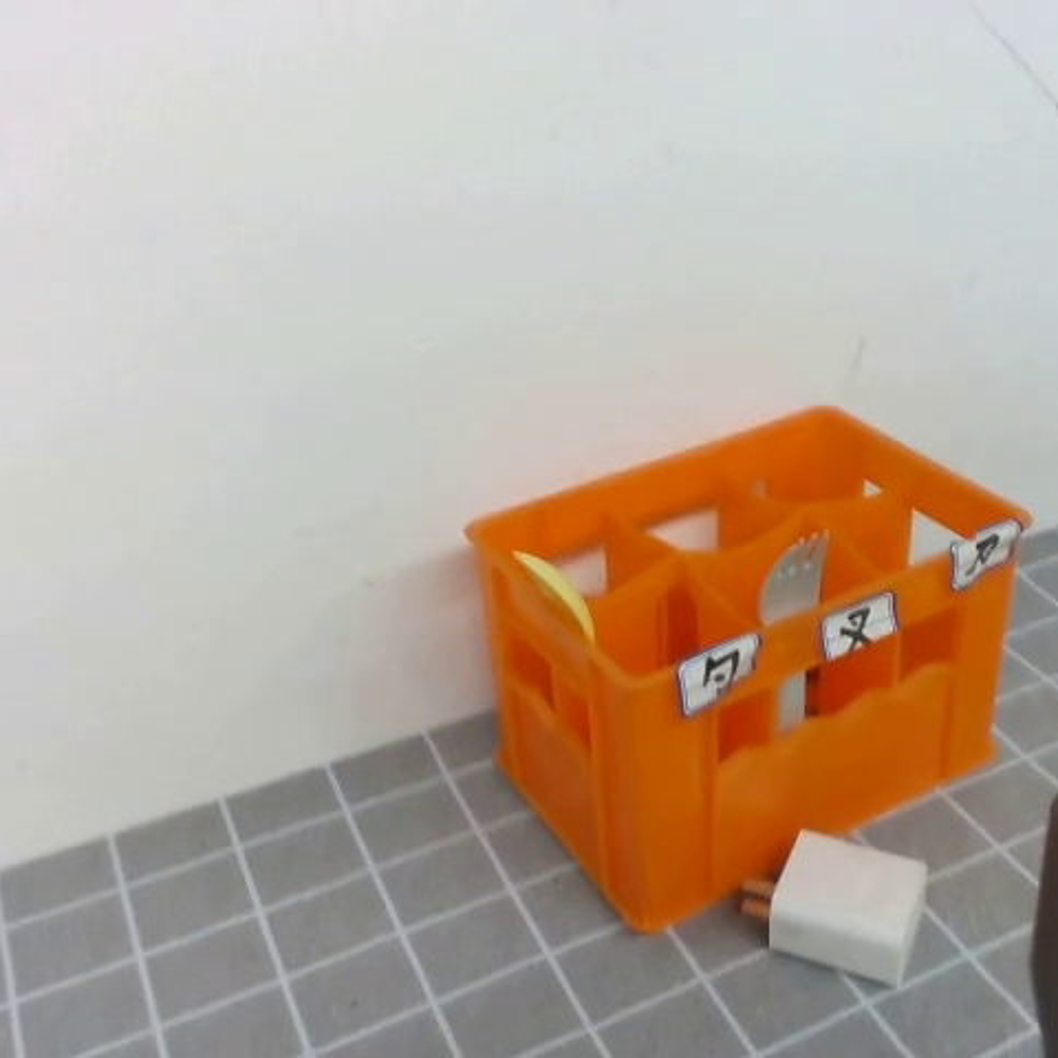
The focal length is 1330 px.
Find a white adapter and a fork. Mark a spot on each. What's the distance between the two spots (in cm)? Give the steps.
White adapter: at (845, 902), depth ≈ 51.9 cm
Fork: at (792, 585), depth ≈ 56.2 cm
Difference across the image ≈ 12.3 cm
Depth difference = 56.2 - 51.9 = 4.3 cm
Total distance = sqrt(difference across the image^2 + depth difference^2) = sqrt(12.3^2 + 4.3^2) = 13.0 cm
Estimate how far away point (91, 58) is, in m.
0.455
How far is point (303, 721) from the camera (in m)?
0.630
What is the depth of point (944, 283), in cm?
67.4
